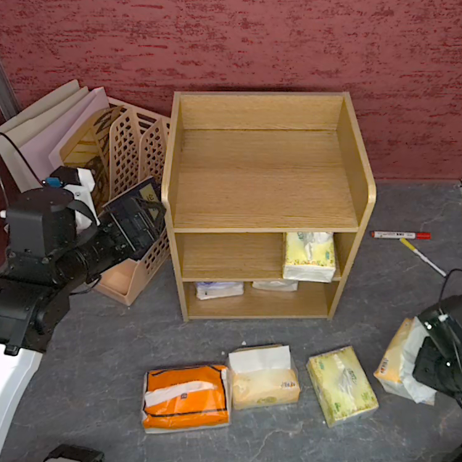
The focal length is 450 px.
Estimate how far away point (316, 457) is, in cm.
80.0
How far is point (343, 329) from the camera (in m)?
0.960
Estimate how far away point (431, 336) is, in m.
0.567
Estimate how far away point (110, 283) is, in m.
1.020
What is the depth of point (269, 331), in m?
0.957
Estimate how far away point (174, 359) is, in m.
0.917
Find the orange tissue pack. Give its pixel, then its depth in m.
(191, 396), 0.797 m
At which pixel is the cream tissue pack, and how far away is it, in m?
(264, 376), 0.838 m
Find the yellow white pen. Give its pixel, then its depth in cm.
(406, 243), 110.0 cm
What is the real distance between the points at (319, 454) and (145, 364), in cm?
37.5
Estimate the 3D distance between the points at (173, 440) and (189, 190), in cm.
45.8
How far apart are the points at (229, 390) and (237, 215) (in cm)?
32.8
